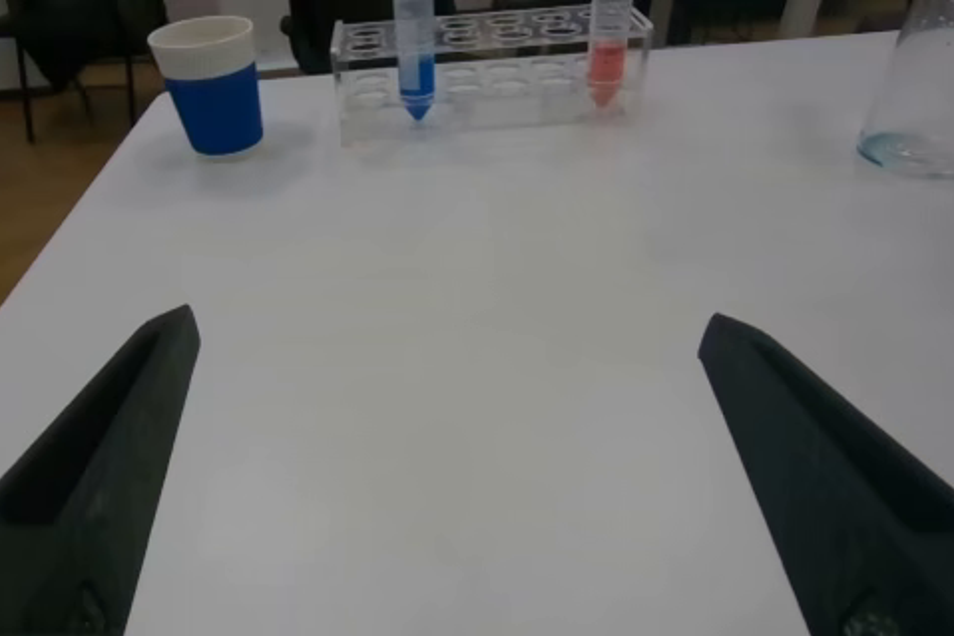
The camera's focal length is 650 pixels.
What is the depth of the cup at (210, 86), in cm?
47.7
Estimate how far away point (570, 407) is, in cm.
29.7
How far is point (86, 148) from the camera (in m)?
2.342
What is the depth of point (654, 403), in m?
0.294
